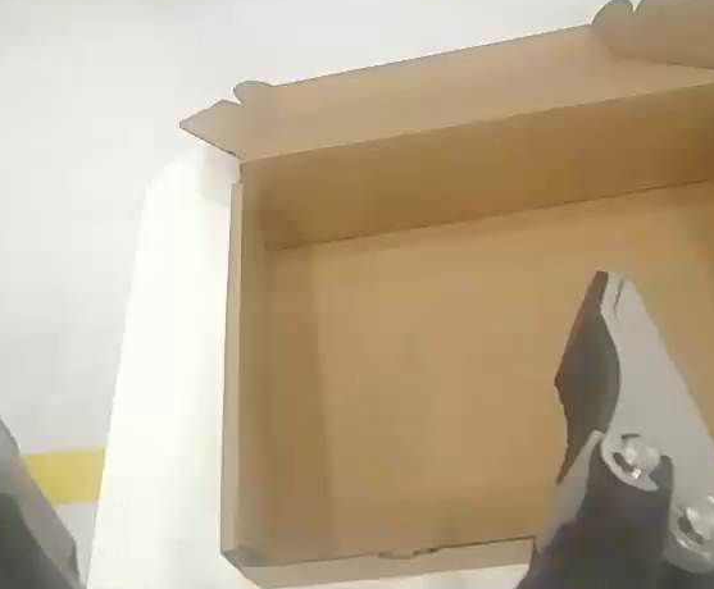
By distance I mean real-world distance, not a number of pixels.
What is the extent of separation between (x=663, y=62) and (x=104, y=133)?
1637mm

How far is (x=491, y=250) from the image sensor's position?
0.396 metres

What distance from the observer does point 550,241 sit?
15.53 inches

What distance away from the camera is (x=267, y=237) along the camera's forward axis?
1.348 feet

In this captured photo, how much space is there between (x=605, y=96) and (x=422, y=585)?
0.290 meters

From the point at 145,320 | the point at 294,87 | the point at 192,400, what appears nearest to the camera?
the point at 192,400

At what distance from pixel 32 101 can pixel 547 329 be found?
2014 millimetres

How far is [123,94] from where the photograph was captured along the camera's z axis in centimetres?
181.6

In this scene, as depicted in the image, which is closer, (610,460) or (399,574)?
(610,460)

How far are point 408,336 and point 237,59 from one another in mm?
1685

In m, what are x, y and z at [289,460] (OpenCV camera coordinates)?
(-0.036, 0.088, 0.330)

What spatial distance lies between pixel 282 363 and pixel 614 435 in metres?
0.286

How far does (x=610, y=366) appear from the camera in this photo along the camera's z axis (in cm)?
10.6

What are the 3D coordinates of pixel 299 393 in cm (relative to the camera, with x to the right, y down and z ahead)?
(-3.3, 5.6, 35.2)

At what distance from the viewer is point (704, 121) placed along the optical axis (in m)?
0.380

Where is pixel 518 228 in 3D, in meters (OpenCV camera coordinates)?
(0.103, -0.043, 0.403)

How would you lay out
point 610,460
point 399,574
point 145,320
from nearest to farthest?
point 610,460 → point 399,574 → point 145,320

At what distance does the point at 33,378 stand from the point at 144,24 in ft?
4.504

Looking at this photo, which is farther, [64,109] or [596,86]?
[64,109]

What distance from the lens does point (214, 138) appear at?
0.392 metres

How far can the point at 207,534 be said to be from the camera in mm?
311

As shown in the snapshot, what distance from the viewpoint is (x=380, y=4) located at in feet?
6.152

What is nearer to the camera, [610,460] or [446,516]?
[610,460]
